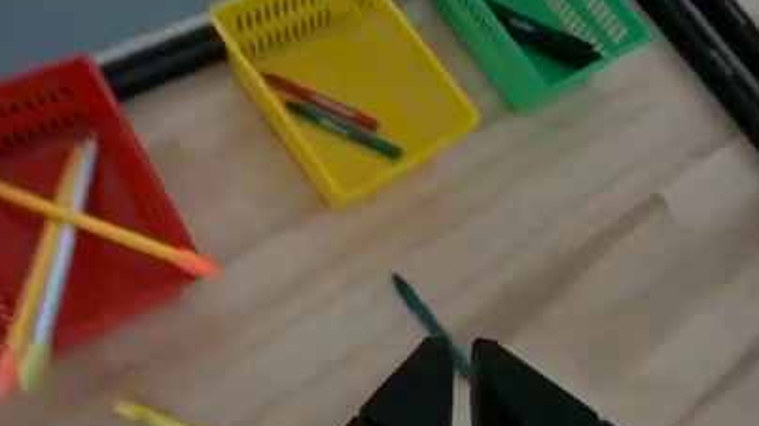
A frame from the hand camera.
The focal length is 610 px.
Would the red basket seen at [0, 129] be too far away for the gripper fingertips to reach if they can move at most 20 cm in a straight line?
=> yes
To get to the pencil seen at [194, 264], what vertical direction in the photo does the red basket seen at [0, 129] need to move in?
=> down
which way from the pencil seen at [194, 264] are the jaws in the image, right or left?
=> right
